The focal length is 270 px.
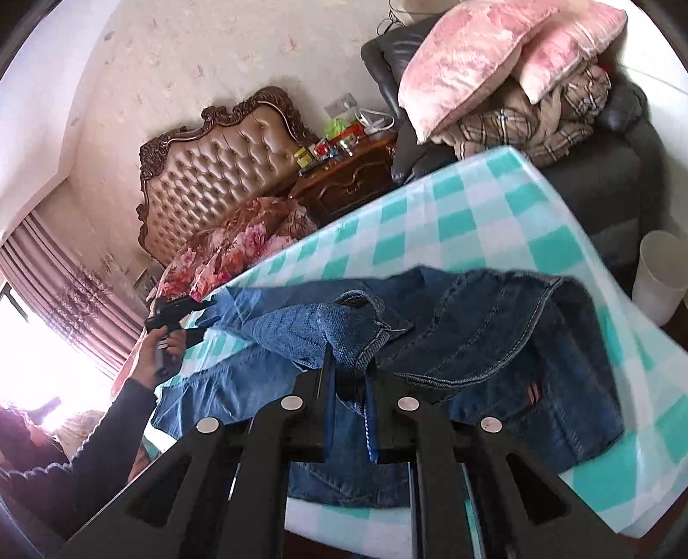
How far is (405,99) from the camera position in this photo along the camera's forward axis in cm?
64.9

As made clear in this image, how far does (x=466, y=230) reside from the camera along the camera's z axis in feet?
1.08

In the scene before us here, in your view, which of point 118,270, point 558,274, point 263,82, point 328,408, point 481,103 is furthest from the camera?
point 118,270

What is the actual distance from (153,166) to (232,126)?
870mm

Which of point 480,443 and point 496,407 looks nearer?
point 480,443

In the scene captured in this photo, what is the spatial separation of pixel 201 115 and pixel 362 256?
5.354 ft

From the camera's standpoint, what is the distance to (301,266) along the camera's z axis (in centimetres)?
57.9

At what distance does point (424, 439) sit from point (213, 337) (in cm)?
69.8

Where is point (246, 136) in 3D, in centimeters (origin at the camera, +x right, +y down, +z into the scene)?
(-59.8, -87.7, 139.9)

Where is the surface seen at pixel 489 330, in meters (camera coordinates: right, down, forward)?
(0.113, 0.040, 0.185)

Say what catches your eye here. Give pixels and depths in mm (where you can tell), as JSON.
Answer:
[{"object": "white bin", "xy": [664, 275]}, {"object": "wooden nightstand", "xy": [345, 177], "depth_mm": 1141}, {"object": "dark armchair", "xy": [607, 169]}]

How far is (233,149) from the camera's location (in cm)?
147.5

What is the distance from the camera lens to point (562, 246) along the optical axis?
212 mm

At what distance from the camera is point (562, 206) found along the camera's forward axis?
0.796 ft

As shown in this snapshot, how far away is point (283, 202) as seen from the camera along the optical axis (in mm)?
1427

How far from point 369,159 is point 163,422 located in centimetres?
119.9

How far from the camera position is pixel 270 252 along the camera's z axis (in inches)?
47.27

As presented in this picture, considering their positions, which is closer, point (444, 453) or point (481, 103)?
point (444, 453)
